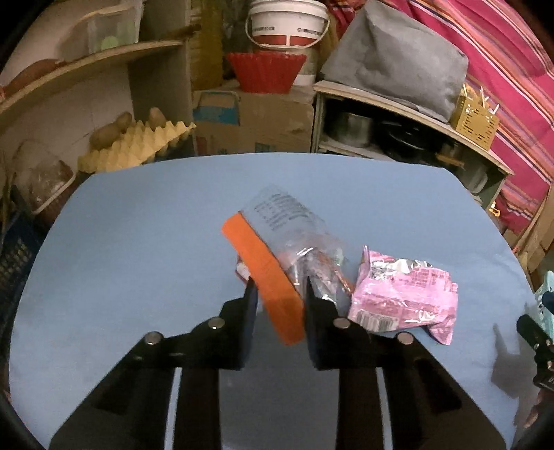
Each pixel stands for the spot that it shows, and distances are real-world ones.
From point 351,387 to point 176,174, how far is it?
0.279 m

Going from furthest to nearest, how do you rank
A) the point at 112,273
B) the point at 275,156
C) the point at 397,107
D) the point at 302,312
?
the point at 397,107 > the point at 275,156 > the point at 112,273 > the point at 302,312

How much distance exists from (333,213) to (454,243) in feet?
0.551

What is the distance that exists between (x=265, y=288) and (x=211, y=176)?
0.599 ft

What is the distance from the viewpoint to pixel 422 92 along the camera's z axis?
1.515 feet

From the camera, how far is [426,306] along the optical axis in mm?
109

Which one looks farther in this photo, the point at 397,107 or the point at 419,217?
the point at 397,107

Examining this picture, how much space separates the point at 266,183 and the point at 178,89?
1.628 feet

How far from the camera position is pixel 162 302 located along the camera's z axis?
0.141m

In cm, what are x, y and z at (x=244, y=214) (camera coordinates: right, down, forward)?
(-2.1, -0.8, 13.2)

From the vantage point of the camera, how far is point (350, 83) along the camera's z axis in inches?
24.46

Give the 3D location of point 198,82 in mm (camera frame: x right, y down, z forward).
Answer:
(-253, -459, 529)

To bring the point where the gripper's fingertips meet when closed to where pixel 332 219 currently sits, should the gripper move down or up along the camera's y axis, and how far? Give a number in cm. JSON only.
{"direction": "up", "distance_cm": 4.2}

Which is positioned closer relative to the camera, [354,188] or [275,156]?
[354,188]

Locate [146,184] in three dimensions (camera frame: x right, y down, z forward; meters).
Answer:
(-0.172, -0.056, 0.237)

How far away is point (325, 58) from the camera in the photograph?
0.626 meters

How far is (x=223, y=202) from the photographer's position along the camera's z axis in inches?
8.58

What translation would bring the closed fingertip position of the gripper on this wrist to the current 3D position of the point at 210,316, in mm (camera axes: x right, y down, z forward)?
(-48, 29, 7)

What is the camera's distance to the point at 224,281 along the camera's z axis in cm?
15.8

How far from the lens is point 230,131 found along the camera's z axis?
554 millimetres

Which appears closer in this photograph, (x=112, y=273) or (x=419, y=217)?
(x=112, y=273)

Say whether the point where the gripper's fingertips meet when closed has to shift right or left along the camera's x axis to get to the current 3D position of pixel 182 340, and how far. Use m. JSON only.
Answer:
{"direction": "left", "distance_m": 0.037}

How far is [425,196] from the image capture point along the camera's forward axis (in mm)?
258

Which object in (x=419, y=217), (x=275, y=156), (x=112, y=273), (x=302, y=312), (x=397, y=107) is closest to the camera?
(x=302, y=312)

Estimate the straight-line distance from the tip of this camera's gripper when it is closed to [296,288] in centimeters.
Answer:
2.6

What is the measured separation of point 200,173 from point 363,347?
0.832ft

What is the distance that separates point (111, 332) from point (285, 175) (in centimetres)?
24.7
